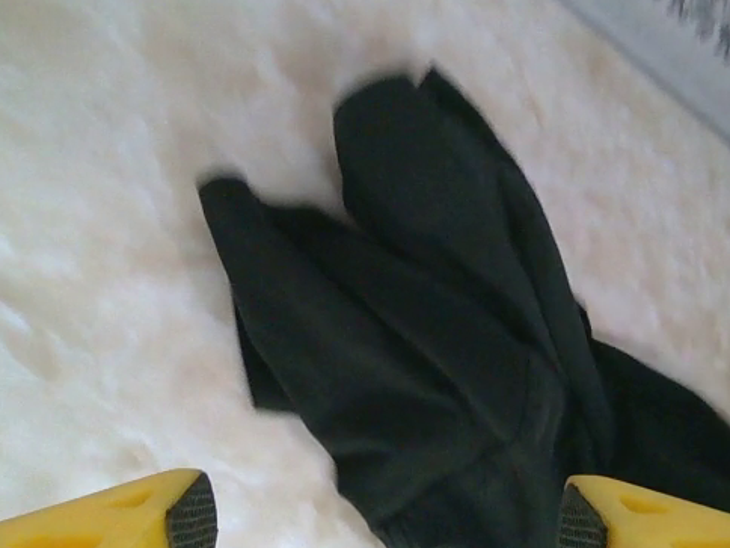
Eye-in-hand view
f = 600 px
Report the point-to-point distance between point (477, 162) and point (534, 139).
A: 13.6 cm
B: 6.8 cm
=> A
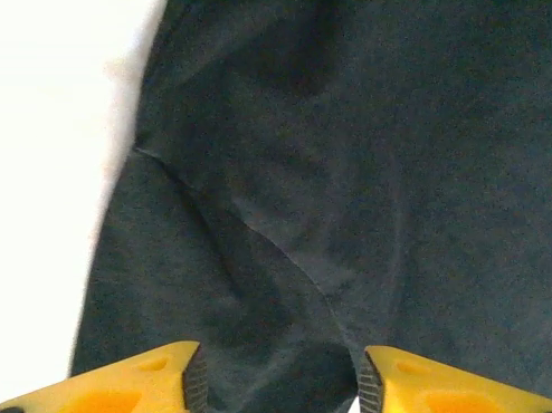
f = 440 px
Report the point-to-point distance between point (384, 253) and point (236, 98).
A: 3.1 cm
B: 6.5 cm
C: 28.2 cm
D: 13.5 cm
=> D
